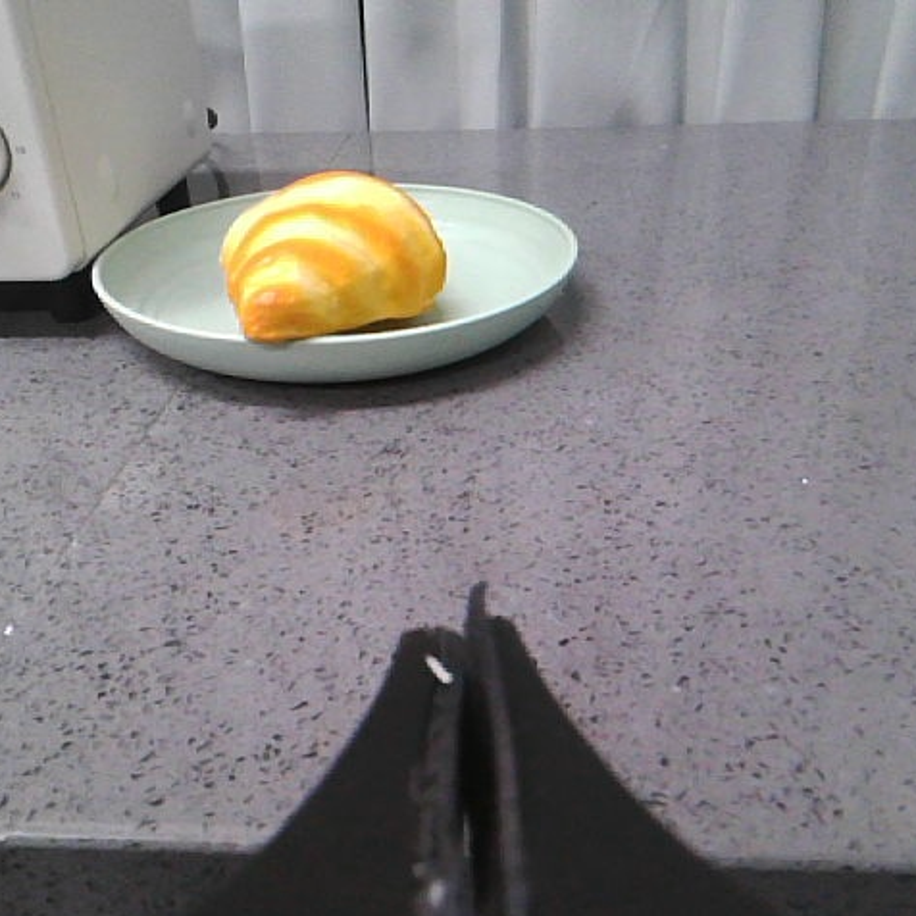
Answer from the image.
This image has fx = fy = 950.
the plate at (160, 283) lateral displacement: left by 126 mm
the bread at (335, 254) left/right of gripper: left
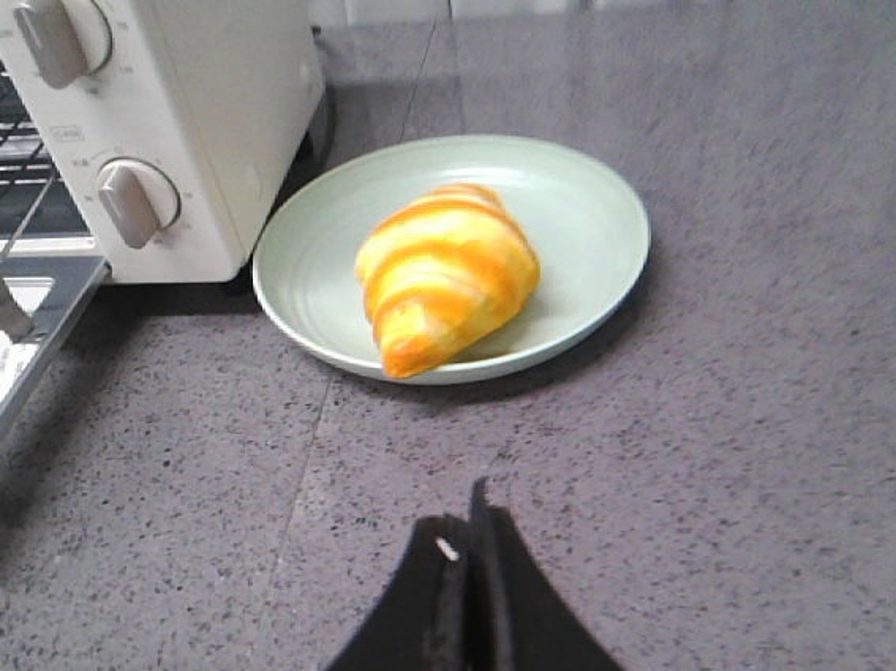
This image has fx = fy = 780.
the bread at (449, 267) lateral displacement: left by 5 mm
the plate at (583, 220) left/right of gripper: right
